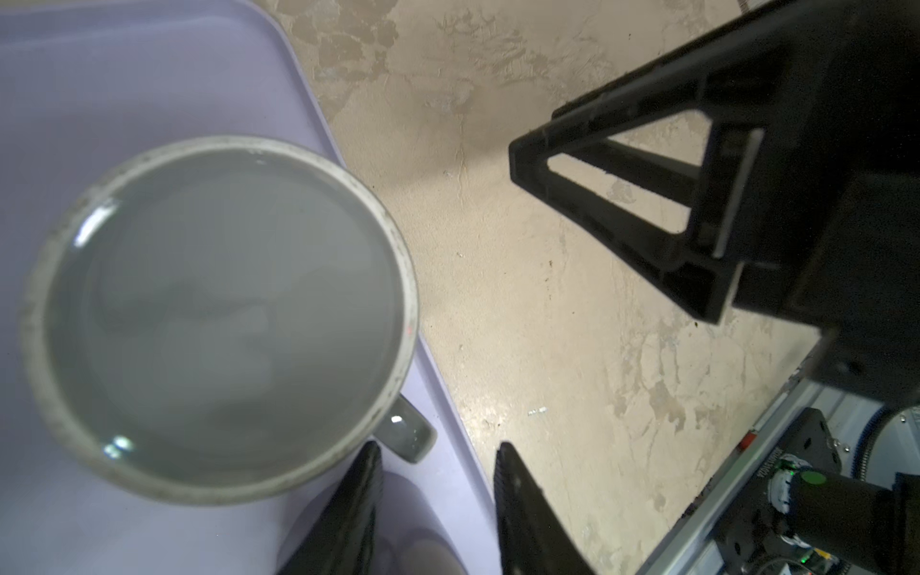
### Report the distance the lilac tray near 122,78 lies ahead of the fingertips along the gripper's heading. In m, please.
I'd say 0.13 m.

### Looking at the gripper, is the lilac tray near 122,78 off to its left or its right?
Left, as far as I can tell.

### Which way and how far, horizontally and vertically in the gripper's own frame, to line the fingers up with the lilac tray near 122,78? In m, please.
Go 0.16 m to the left and 0.10 m up.

